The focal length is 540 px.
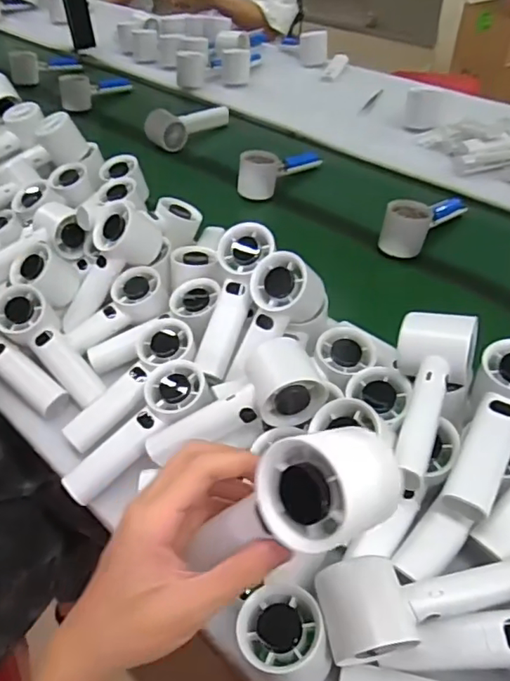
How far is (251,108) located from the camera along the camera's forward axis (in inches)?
44.43

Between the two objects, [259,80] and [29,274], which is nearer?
[29,274]

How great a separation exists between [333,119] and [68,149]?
0.536m

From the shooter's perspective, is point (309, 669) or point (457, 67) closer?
point (309, 669)

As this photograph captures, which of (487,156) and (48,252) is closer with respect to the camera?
(48,252)

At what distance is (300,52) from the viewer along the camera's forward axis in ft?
4.010

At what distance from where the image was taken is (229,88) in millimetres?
1146

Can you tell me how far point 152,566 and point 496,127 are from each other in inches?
34.09

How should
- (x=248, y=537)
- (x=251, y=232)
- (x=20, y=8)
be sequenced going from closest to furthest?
1. (x=248, y=537)
2. (x=251, y=232)
3. (x=20, y=8)

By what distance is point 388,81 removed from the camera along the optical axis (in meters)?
1.133

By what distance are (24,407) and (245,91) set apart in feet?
2.842

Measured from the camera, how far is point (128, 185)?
73.5 cm

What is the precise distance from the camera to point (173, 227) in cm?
68.2

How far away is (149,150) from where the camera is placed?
3.139 ft

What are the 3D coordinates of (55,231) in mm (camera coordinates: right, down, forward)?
(-238, -129, 642)

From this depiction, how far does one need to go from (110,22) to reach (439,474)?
55.57 inches

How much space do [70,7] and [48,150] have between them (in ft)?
2.337

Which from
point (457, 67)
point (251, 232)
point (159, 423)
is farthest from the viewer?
point (457, 67)

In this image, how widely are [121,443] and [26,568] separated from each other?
0.304m

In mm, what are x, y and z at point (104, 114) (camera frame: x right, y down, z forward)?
(-314, -466, 1139)

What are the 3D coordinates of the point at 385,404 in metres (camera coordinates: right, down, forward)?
(0.112, 0.056, 0.468)

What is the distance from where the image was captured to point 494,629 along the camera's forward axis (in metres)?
0.340

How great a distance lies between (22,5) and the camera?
1634 millimetres
